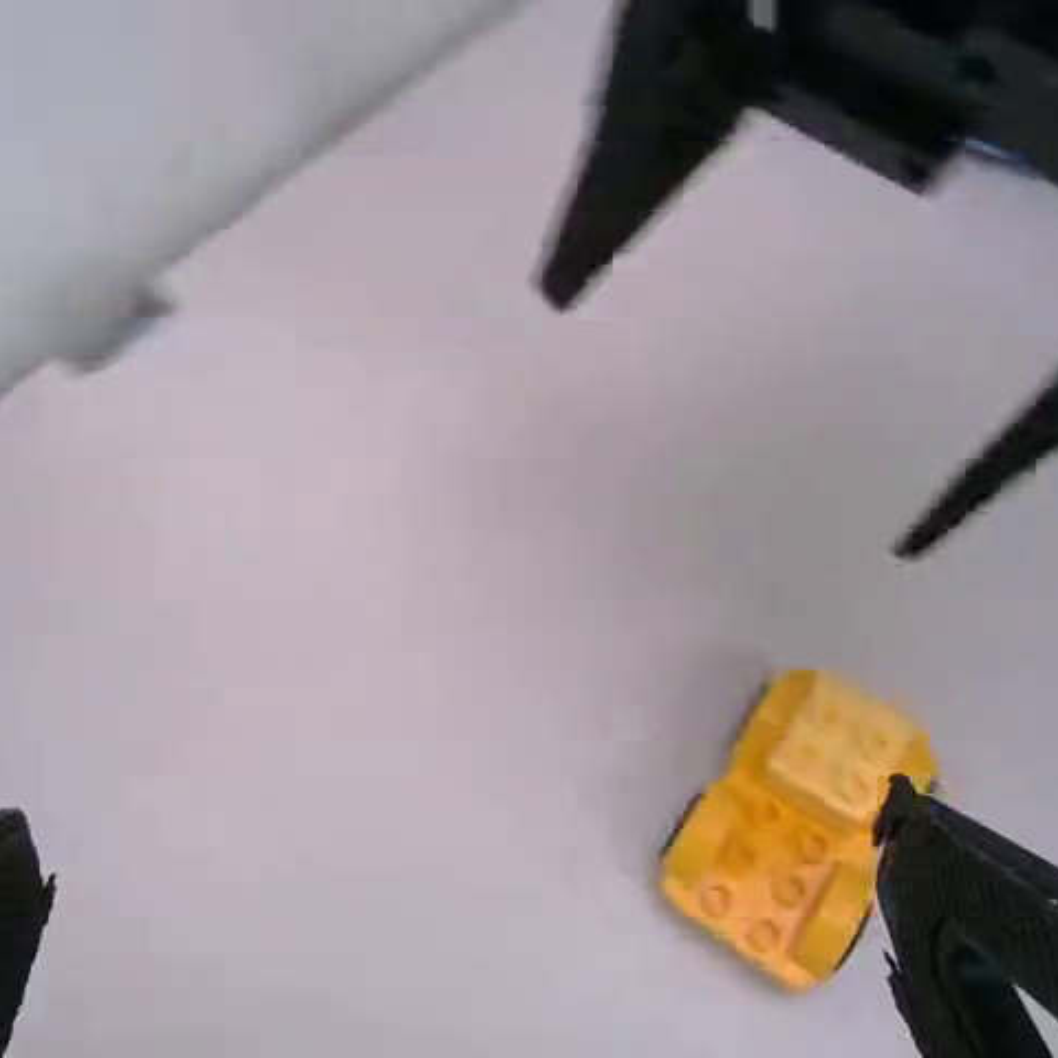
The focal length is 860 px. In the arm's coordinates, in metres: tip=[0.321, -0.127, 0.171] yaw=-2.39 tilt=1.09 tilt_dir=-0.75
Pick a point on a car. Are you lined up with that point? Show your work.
Car: at (772, 854)
Spot straight below the gripper: (559, 1050)
Error right in the image ≈ 0.071 m
Error up in the image ≈ 0.050 m
Image right, in the arm's axes = (cos(yaw), sin(yaw)) = (cos(-2.39), sin(-2.39)) = (-0.731, -0.683)
Image up, in the arm's axes = (-sin(yaw), cos(yaw)) = (0.683, -0.731)
Move = error right × image right + error up × image up = 0.071 × (-0.731, -0.683) + 0.050 × (0.683, -0.731) = (-0.018, -0.085) m
New position = tip + move = (0.321, -0.127) + (-0.018, -0.085) = (0.303, -0.212) m
Distance to move = √((-0.018)² + (-0.085)²) = 0.087 m
Lined up (within 0.02 m)? 0.087 ≥ 0.02, so no
